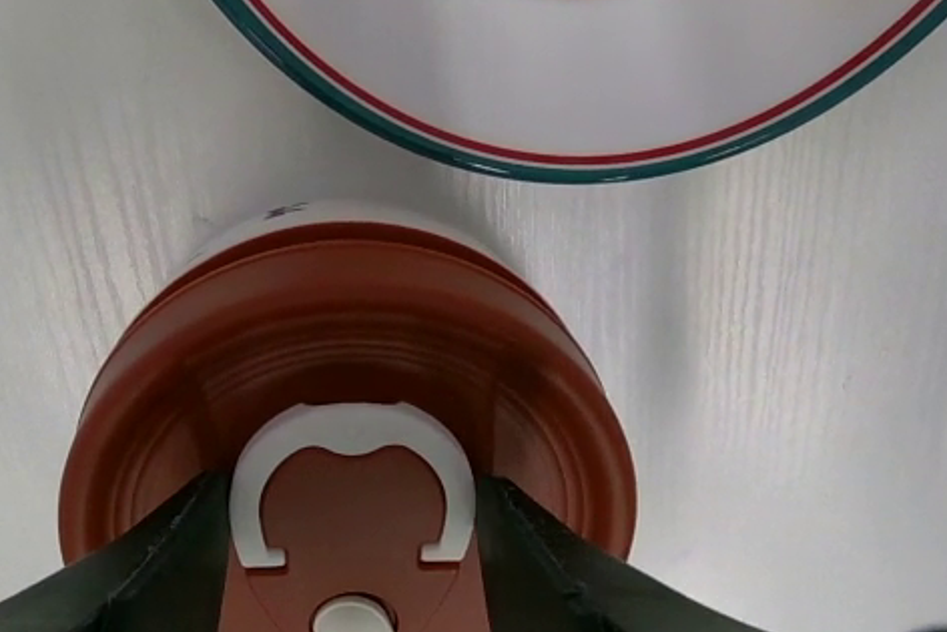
How far is the patterned plate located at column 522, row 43 from me, looking through this camera, in m? Just the number.
0.174
Does the patterned plate lie left or right of the jaws?
right
